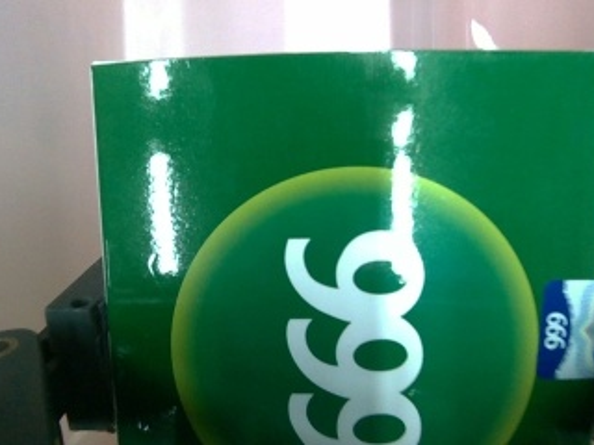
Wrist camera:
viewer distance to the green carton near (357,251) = 2.5 inches.
